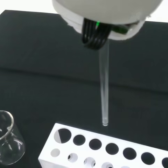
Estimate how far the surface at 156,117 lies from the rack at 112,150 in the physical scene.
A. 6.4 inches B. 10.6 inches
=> A.
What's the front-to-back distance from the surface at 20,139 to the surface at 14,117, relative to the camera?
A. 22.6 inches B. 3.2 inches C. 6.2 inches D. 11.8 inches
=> B.
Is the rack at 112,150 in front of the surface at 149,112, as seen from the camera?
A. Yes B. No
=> A.
